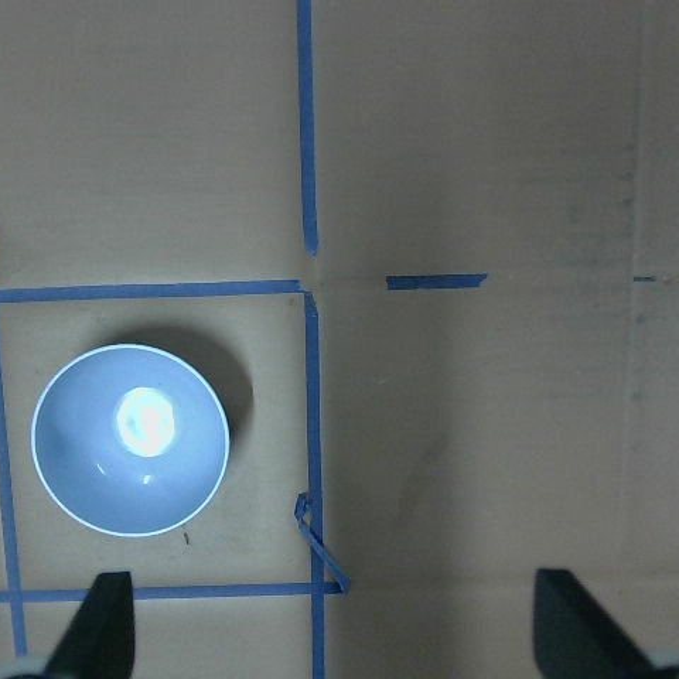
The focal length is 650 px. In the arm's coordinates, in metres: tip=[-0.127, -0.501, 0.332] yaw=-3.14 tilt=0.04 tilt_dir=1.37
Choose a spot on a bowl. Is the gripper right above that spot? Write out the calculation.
Bowl: pixel (130, 430)
Where the gripper would land: (306, 356)
Offset right in the image ≈ -0.133 m
Offset up in the image ≈ -0.056 m
Image right, in the arm's axes = (cos(yaw), sin(yaw)) = (cos(-3.14), sin(-3.14)) = (-1.000, -0.002)
Image up, in the arm's axes = (-sin(yaw), cos(yaw)) = (0.002, -1.000)
Move = offset right * image right + offset up * image up = -0.133 * (-1.000, -0.002) + (-0.056) * (0.002, -1.000) = (0.133, 0.056) m
New position = tip + move = (-0.127, -0.501) + (0.133, 0.056) = (0.006, -0.445) m
Distance to move = sqrt(0.133^2 + 0.056^2) = 0.144 m
Lined up (within 0.02 m)? 0.144 >= 0.02, so no
